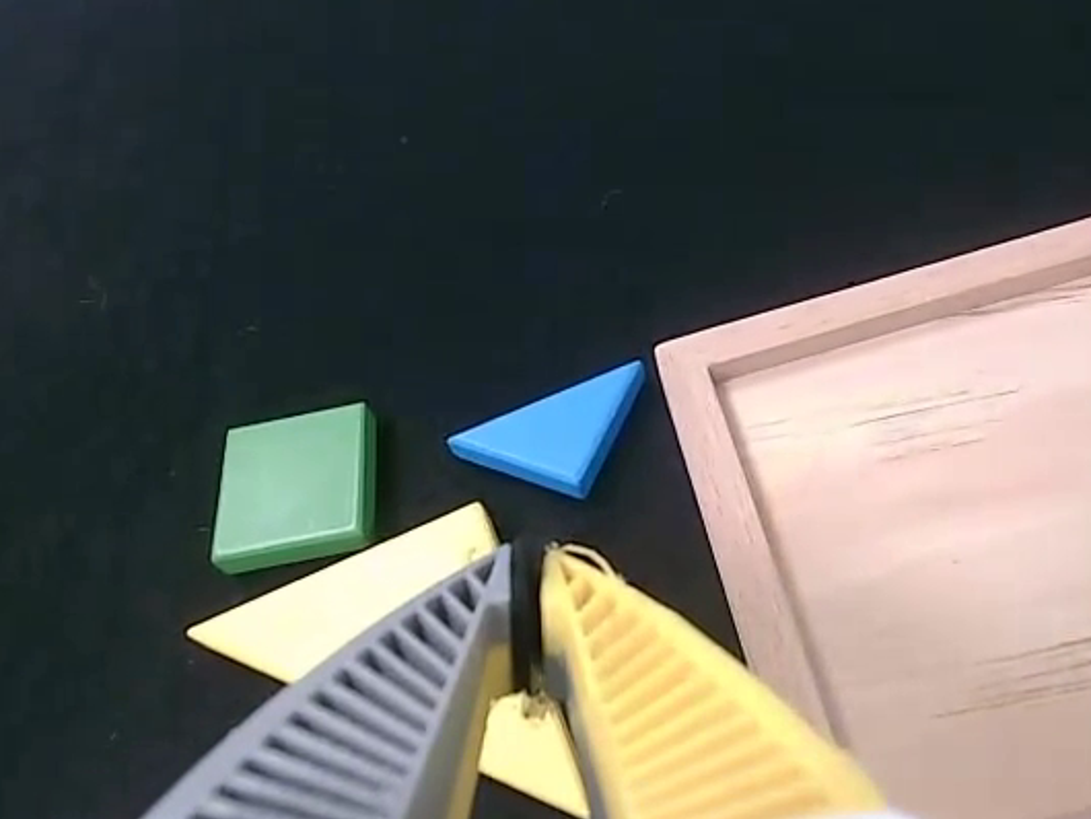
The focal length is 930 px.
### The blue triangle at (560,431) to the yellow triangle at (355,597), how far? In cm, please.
They're about 5.4 cm apart.

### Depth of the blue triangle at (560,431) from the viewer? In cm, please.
Its depth is about 20.1 cm.

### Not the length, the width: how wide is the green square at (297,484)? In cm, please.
Looks like 3.5 cm.

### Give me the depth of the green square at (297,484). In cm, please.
The green square at (297,484) sits about 20.4 cm away.

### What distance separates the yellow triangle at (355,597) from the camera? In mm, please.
That's 187 mm.

